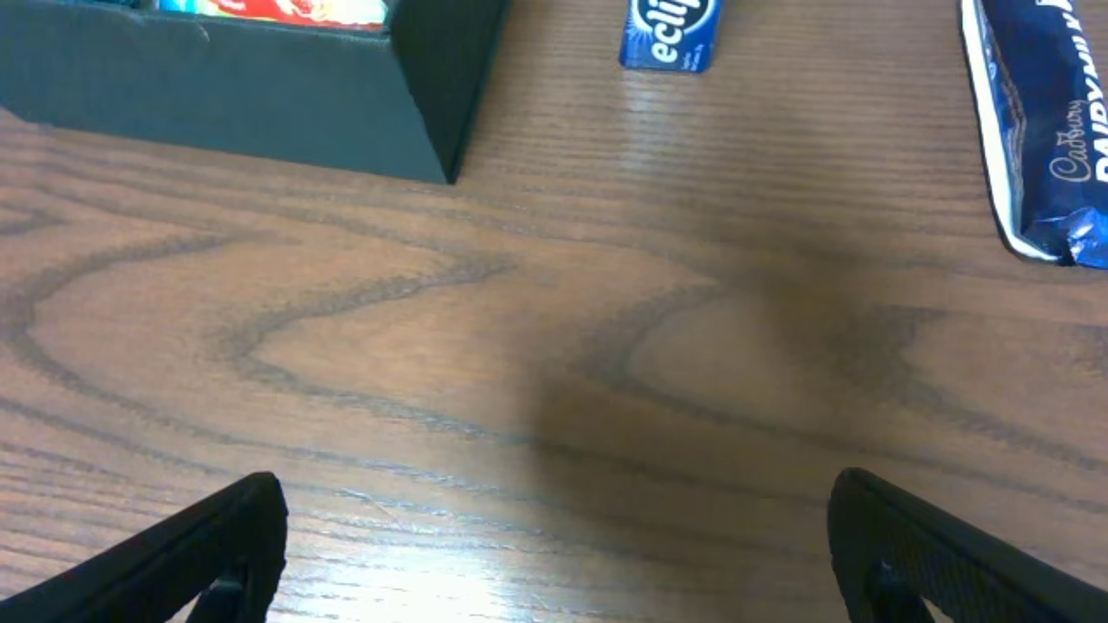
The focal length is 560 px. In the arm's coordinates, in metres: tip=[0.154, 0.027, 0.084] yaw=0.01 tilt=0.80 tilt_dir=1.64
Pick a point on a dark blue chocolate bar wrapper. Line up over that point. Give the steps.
Dark blue chocolate bar wrapper: at (1029, 51)
Spot straight below the gripper: (566, 520)
Gap right in the picture ≈ 0.178 m
Gap up in the picture ≈ 0.170 m
Picture right, in the arm's axes = (cos(yaw), sin(yaw)) = (cos(0.01), sin(0.01)) = (1.000, 0.010)
Picture up, in the arm's axes = (-sin(yaw), cos(yaw)) = (-0.010, 1.000)
Move = gap right × picture right + gap up × picture up = 0.178 × (1.000, 0.010) + 0.170 × (-0.010, 1.000) = (0.176, 0.172) m
New position = tip + move = (0.154, 0.027) + (0.176, 0.172) = (0.330, 0.199) m
Length of the move = √(0.176² + 0.172²) = 0.246 m
Lined up to begin with (within 0.02 m)? 0.246 ≥ 0.02, so no
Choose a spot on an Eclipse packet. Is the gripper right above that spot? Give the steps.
Eclipse packet: at (663, 35)
Spot straight below the gripper: (566, 520)
Gap right in the picture ≈ 0.040 m
Gap up in the picture ≈ 0.185 m
Picture right, in the arm's axes = (cos(yaw), sin(yaw)) = (cos(0.01), sin(0.01)) = (1.000, 0.010)
Picture up, in the arm's axes = (-sin(yaw), cos(yaw)) = (-0.010, 1.000)
Move = gap right × picture right + gap up × picture up = 0.040 × (1.000, 0.010) + 0.185 × (-0.010, 1.000) = (0.038, 0.185) m
New position = tip + move = (0.154, 0.027) + (0.038, 0.185) = (0.192, 0.212) m
Length of the move = √(0.038² + 0.185²) = 0.189 m
Lined up (within 0.02 m)? 0.189 ≥ 0.02, so no
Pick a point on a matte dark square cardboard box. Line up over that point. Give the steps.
Matte dark square cardboard box: at (336, 97)
Spot straight below the gripper: (566, 520)
Gap right in the picture ≈ -0.077 m
Gap up in the picture ≈ 0.133 m
Picture right, in the arm's axes = (cos(yaw), sin(yaw)) = (cos(0.01), sin(0.01)) = (1.000, 0.010)
Picture up, in the arm's axes = (-sin(yaw), cos(yaw)) = (-0.010, 1.000)
Move = gap right × picture right + gap up × picture up = -0.077 × (1.000, 0.010) + 0.133 × (-0.010, 1.000) = (-0.078, 0.132) m
New position = tip + move = (0.154, 0.027) + (-0.078, 0.132) = (0.076, 0.159) m
Length of the move = √((-0.078)² + 0.132²) = 0.153 m
Lined up to begin with (within 0.02 m)? 0.153 ≥ 0.02, so no
